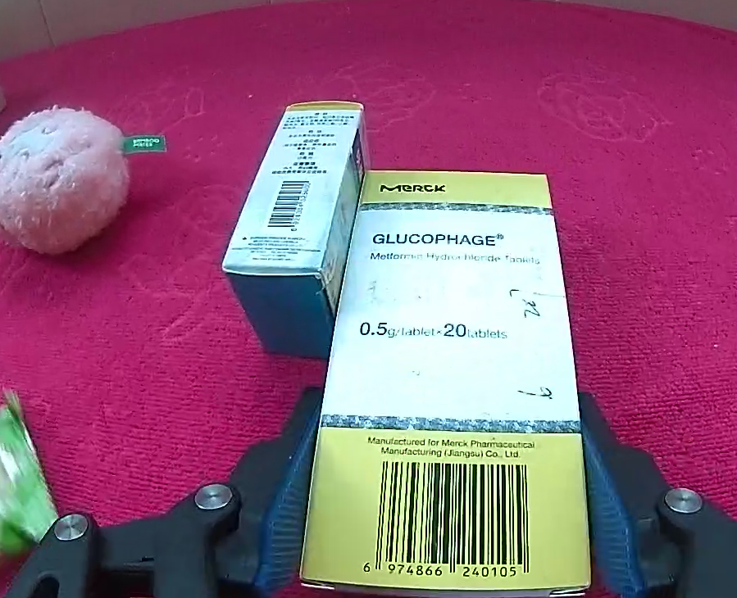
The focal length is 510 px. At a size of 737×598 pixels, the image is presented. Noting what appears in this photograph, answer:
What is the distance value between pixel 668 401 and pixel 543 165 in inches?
3.98

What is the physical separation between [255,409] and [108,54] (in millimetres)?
292

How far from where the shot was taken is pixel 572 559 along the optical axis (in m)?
0.080

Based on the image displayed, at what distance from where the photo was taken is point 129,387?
0.456ft

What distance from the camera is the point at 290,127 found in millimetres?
143

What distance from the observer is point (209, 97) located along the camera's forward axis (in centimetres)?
22.9

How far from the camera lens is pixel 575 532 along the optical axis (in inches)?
3.26

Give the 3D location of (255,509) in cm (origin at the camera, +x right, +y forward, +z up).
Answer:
(-2.0, 8.0, -3.6)

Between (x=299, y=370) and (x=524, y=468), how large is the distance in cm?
6.8

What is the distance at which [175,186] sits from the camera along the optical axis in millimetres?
190

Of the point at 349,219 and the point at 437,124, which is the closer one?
the point at 349,219

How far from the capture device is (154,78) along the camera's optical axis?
251 millimetres

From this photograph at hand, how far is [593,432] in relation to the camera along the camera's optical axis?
9.5 centimetres

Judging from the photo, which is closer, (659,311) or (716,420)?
(716,420)

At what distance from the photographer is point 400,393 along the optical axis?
10.6cm

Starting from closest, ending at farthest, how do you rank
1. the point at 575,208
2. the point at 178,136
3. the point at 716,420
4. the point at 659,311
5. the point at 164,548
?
1. the point at 164,548
2. the point at 716,420
3. the point at 659,311
4. the point at 575,208
5. the point at 178,136

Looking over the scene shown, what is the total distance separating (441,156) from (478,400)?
0.112 m

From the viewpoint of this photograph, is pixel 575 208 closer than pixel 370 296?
No

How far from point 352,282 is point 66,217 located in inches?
4.20

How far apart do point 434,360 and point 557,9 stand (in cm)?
27.7

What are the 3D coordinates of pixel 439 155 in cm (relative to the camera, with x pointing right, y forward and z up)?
(2.6, 18.6, 5.5)

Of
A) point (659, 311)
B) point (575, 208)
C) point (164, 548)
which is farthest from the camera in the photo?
point (575, 208)

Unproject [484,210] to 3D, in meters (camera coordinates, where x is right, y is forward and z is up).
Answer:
(0.032, 0.136, 0.025)
